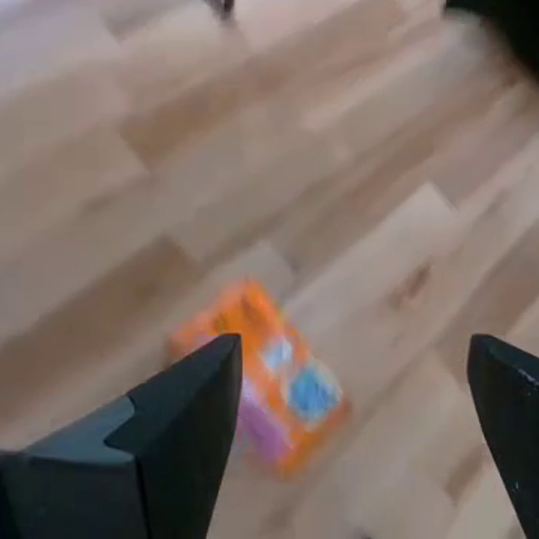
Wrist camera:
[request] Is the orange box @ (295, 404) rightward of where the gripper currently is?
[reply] no
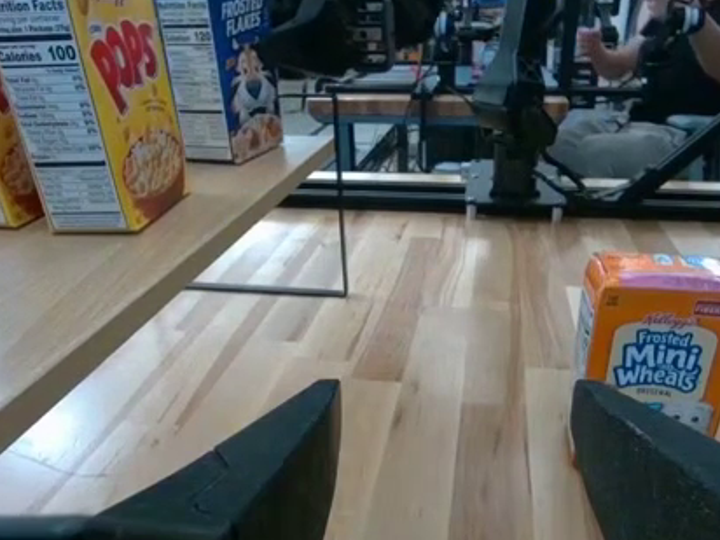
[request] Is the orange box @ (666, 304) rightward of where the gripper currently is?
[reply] yes
